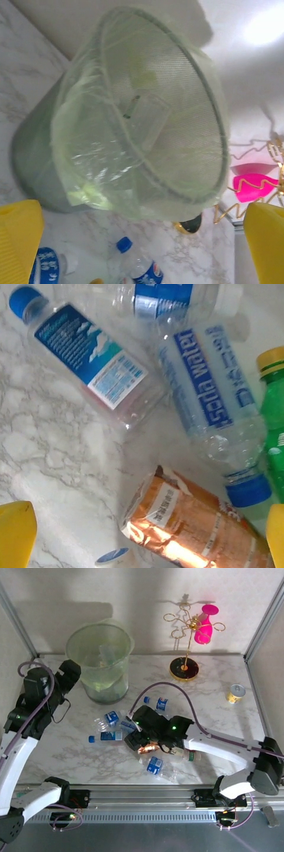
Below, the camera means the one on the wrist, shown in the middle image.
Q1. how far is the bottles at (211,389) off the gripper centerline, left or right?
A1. 4.3 centimetres to the right

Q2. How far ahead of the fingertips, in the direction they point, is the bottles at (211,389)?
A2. Roughly 12.3 centimetres

